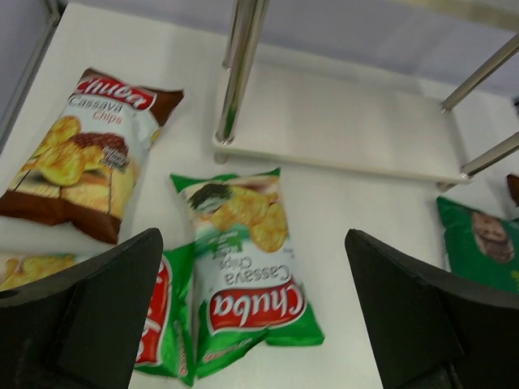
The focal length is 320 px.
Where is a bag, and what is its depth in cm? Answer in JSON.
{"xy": [253, 301], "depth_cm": 39.1}
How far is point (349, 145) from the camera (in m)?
0.558
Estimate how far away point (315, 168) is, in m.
0.600
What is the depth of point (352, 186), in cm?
60.2
